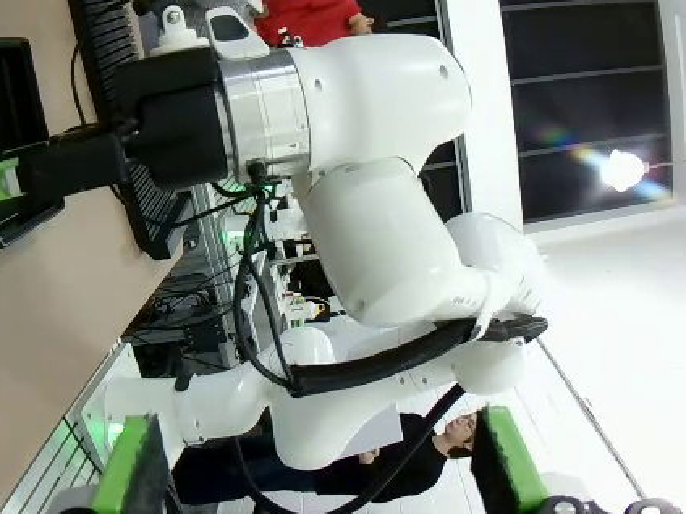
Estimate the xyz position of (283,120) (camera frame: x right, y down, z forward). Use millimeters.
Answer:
(-37, -85, 356)

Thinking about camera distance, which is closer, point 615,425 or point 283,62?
point 283,62

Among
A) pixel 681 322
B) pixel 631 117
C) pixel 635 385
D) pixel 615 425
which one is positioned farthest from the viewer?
pixel 631 117

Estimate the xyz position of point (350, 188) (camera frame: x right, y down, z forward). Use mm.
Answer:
(5, -47, 400)

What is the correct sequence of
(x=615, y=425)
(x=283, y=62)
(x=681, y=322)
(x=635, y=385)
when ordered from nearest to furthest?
(x=283, y=62), (x=615, y=425), (x=635, y=385), (x=681, y=322)

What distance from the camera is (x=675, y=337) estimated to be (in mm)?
3911

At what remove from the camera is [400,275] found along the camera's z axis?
15.74 inches

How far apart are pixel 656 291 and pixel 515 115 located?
7.396ft

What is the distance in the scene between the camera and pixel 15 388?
480 mm

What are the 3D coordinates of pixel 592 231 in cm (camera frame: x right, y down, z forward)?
(260.1, -24.7, 570.3)

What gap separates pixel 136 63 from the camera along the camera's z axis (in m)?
0.338

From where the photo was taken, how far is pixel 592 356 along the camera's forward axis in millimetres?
3999

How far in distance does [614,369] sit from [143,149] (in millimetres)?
4117

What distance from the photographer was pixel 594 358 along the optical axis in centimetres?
397.3

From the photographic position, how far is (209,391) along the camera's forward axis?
3.039 ft

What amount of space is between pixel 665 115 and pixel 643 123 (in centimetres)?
31.1

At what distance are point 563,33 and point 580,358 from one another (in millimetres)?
3281

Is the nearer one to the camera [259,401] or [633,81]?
[259,401]

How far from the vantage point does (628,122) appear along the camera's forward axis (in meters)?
5.619

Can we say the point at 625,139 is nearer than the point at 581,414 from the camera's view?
No

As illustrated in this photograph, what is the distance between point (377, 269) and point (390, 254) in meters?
0.013

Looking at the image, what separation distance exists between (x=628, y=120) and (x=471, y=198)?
1.942 m

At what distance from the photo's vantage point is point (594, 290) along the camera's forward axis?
4.749 meters
